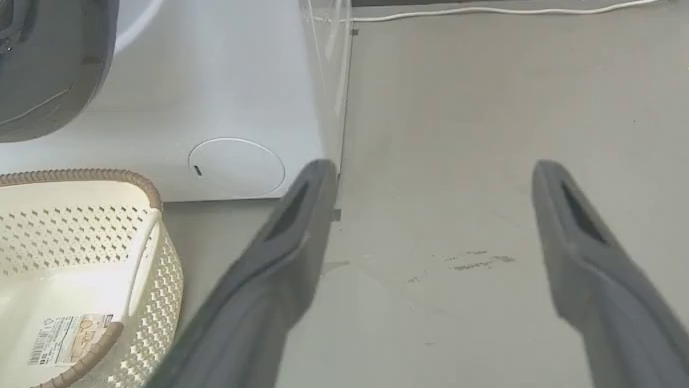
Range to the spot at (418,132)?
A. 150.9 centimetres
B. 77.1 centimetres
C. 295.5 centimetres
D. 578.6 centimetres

B

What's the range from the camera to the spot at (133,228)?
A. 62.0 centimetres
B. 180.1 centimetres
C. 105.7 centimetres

A

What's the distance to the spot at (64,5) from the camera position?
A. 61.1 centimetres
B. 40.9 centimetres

B

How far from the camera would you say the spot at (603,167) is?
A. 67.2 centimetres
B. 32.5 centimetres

A

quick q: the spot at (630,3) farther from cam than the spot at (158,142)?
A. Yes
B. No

A

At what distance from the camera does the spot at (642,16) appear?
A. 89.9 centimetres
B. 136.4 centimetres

A

